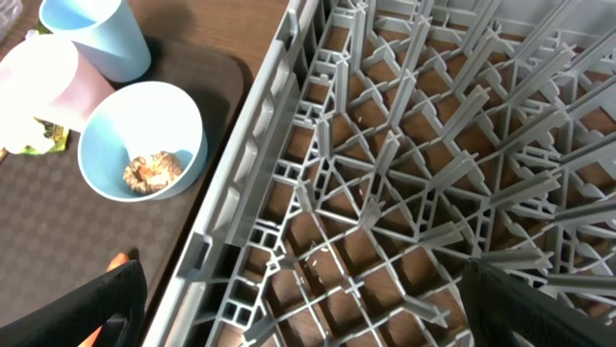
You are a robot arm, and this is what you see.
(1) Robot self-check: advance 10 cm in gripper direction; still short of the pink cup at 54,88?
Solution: yes
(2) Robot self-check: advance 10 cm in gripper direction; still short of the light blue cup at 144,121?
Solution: yes
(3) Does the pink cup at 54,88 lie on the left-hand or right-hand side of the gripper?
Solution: left
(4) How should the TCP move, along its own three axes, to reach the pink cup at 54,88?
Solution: left by 22.7 cm, up by 2.4 cm, forward by 21.1 cm
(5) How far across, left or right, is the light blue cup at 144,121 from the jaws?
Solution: left by 16.9 cm
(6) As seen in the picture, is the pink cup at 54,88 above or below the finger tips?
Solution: above
